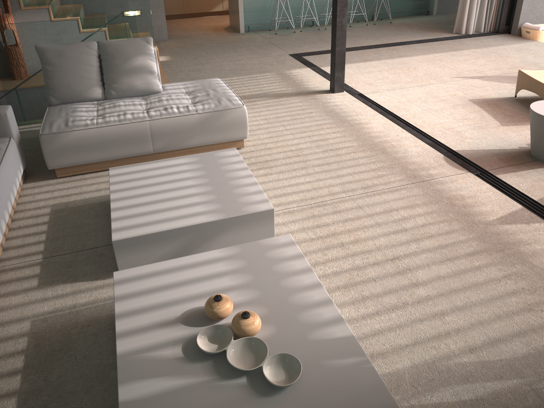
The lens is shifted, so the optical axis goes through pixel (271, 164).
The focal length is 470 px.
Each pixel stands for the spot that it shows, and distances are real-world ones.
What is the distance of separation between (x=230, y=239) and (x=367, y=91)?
10.7 feet

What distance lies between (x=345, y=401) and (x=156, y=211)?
1.54 meters

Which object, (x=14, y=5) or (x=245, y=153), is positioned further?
(x=14, y=5)

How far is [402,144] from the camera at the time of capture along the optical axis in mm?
4028

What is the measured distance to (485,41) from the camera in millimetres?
7410

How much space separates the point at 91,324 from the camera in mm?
2279

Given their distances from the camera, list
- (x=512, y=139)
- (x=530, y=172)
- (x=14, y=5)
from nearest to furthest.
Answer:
(x=530, y=172)
(x=512, y=139)
(x=14, y=5)

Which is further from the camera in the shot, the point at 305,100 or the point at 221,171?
the point at 305,100

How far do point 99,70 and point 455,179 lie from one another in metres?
3.05

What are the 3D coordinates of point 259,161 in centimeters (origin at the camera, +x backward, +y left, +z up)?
(-381, 10, 2)

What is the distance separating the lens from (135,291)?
6.93 feet

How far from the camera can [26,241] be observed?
291cm

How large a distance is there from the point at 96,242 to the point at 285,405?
1741 millimetres

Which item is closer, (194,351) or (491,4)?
(194,351)

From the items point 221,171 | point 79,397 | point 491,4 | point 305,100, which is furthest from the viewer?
point 491,4

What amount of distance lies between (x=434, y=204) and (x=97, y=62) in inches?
116

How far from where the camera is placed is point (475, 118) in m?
4.55

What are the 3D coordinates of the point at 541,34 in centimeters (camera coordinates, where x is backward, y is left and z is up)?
(-734, -421, 203)

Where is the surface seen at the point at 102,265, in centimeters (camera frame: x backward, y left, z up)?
(-268, 97, -58)

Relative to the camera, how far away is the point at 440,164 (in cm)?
367

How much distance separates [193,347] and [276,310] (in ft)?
1.23

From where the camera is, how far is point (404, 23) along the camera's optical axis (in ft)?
28.9

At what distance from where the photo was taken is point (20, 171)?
3.41m
